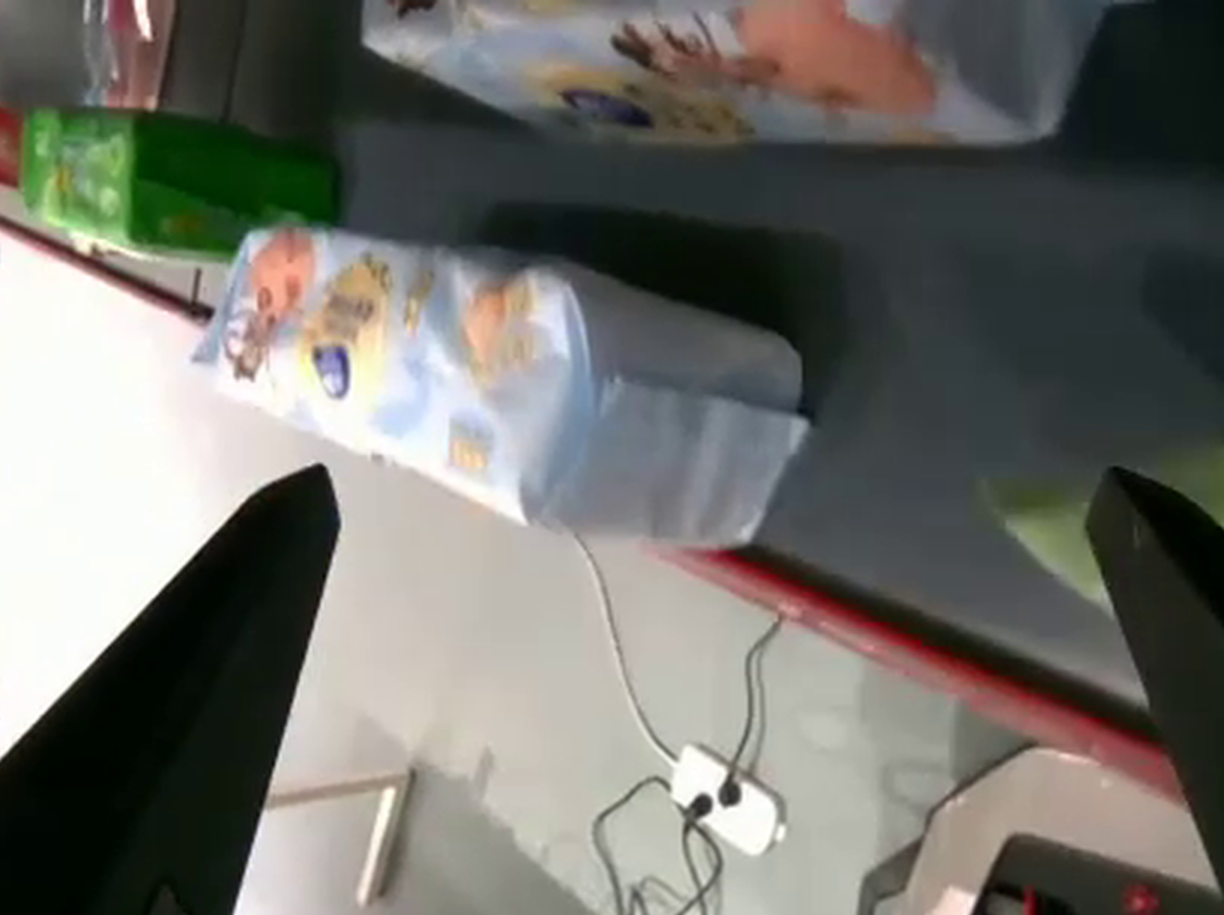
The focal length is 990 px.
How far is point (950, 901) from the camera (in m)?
1.036
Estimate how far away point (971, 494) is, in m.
0.291
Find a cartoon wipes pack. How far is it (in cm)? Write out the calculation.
Position in the image: (585, 402)
Edges: (464, 495), (545, 264)
Size in pixels = √((545 − 464)² + (495 − 264)²) = 245 px
True size ≈ 6.9 cm
Distance from the camera = focal length × true size / size in pixels = 990 × 6.9 / 245 = 27.9 cm
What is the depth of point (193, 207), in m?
0.492
